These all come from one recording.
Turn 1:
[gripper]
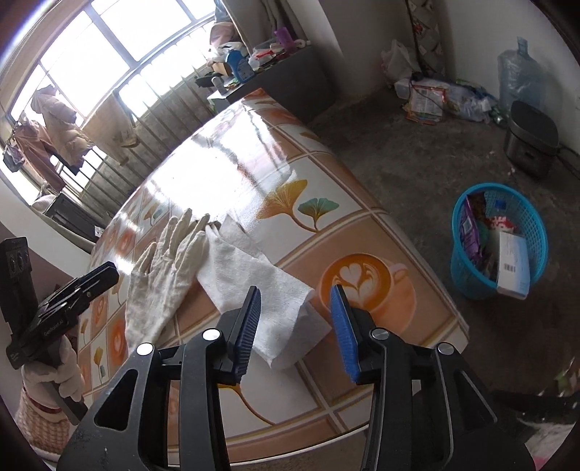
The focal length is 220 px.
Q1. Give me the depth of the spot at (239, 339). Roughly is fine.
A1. It's roughly 78 mm from the lens.

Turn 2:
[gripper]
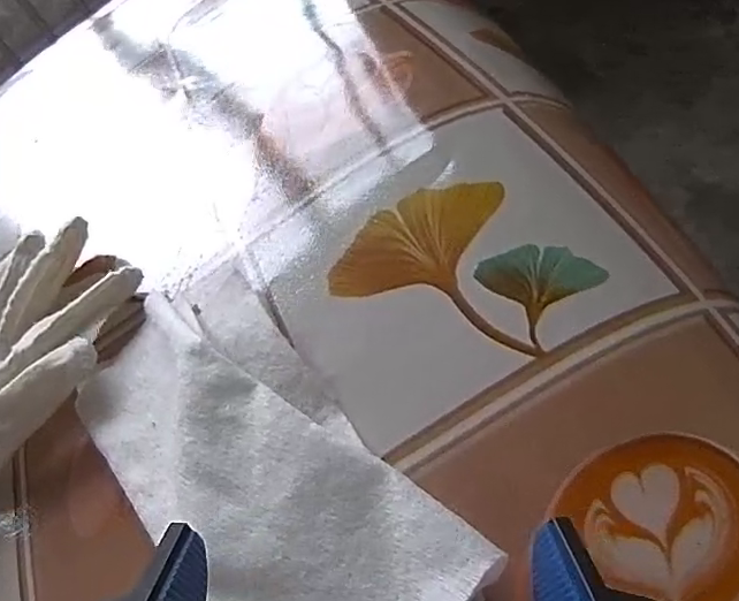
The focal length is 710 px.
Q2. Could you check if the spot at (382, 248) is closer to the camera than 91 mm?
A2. No

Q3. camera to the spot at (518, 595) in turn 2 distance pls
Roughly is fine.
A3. Roughly 123 mm from the viewpoint.

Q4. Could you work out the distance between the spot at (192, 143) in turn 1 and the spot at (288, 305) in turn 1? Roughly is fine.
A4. About 429 mm, straight-line.

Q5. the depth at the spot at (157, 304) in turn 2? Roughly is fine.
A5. The camera is 222 mm from the spot at (157, 304) in turn 2.

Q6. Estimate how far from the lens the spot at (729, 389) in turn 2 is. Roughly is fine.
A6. Roughly 136 mm from the viewpoint.

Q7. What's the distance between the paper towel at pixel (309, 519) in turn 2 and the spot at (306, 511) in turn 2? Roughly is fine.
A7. 2 mm

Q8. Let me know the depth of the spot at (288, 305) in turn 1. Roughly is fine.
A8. Maybe 130 mm.

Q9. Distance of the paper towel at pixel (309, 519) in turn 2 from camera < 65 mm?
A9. No

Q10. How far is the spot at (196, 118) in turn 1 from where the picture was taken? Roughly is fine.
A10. Roughly 1909 mm.

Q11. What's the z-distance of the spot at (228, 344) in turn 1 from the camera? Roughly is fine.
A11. 75 mm or so.

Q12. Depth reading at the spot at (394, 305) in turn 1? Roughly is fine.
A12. The depth is 114 mm.

